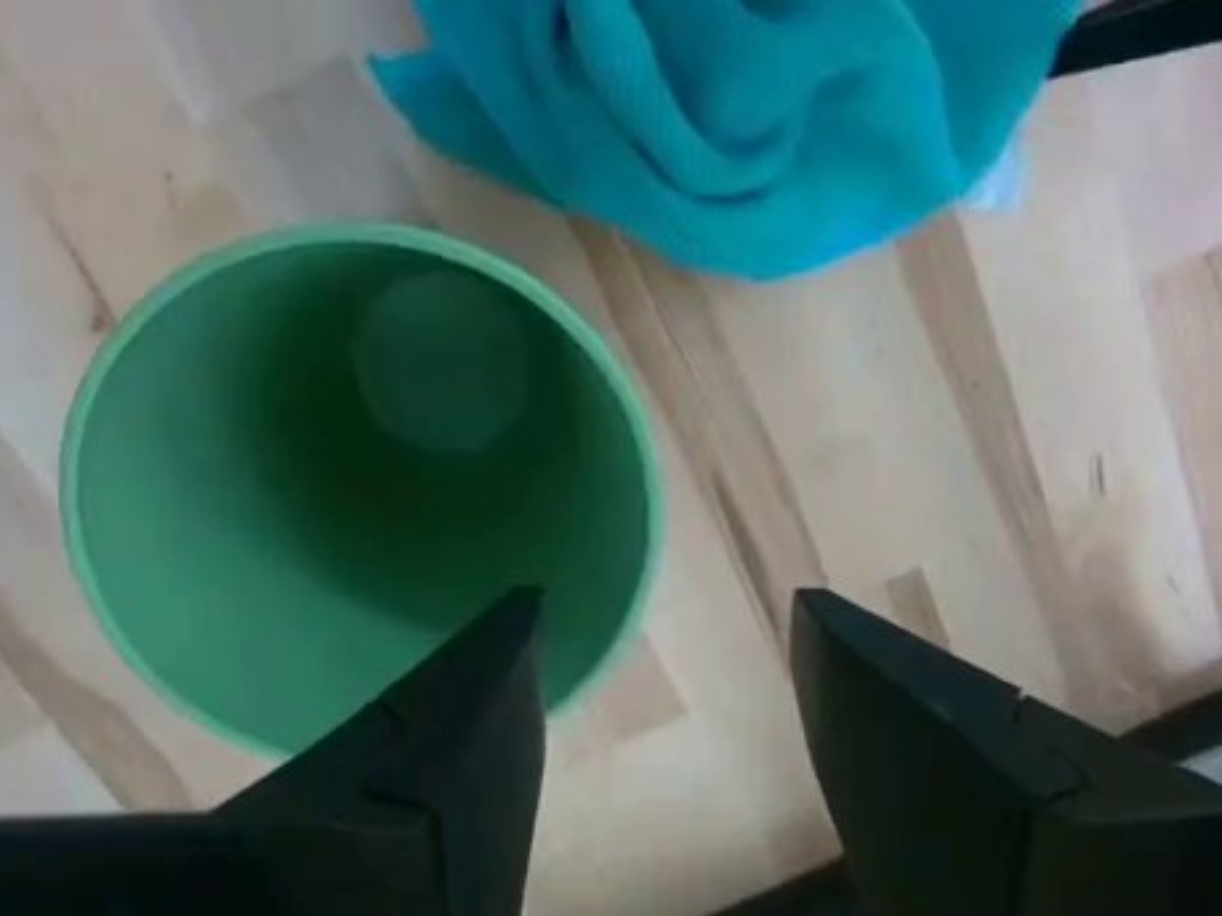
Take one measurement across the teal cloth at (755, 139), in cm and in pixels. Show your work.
Actual span ≈ 14.8 cm
Opposite edges: (424, 139), (1007, 139)
Span in the image = 1007 - 424 = 583 px
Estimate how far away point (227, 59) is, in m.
0.214
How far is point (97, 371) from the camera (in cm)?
11.6
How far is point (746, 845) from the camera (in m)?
0.305
